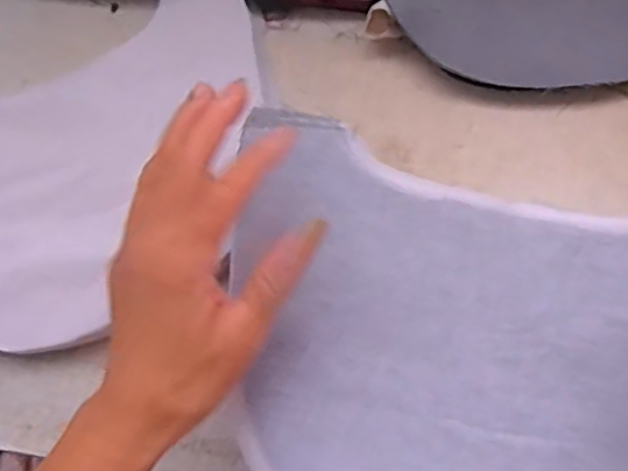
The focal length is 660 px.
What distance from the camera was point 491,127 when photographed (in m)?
0.449

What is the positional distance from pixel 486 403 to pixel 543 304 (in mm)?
55

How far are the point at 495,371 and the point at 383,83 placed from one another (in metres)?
0.242

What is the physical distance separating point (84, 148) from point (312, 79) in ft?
0.517

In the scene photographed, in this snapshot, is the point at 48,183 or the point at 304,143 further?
the point at 48,183

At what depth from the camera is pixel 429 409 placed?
314 mm

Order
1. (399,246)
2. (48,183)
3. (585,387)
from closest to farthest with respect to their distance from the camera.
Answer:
(585,387) → (399,246) → (48,183)

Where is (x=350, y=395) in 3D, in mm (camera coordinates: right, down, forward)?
(20, 77, 328)

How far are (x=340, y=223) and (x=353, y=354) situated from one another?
0.225 feet

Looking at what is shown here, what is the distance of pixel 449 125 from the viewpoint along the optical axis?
1.496ft

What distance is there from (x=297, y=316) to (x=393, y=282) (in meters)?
0.050

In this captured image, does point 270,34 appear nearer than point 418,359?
No

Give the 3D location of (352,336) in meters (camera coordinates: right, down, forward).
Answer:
(0.021, 0.050, 0.334)

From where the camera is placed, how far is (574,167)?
42.8cm

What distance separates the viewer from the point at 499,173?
0.438 meters

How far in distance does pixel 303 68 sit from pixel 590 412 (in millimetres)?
312

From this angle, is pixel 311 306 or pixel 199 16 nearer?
pixel 311 306

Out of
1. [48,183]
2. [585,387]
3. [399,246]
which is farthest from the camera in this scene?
[48,183]

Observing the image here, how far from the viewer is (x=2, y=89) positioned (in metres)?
0.512

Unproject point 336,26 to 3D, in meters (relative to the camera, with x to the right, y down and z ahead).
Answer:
(0.019, -0.156, 0.494)

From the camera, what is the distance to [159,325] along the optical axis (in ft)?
0.948

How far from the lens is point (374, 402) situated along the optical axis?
323mm

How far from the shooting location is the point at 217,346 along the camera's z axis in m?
0.296
